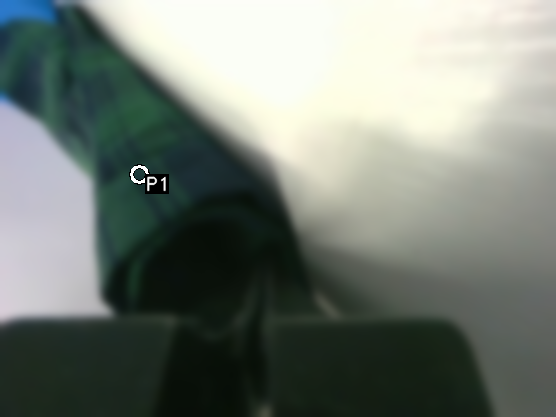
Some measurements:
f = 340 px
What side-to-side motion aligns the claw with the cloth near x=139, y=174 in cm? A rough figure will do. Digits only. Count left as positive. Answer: 5
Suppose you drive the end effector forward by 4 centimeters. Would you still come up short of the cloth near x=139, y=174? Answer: no
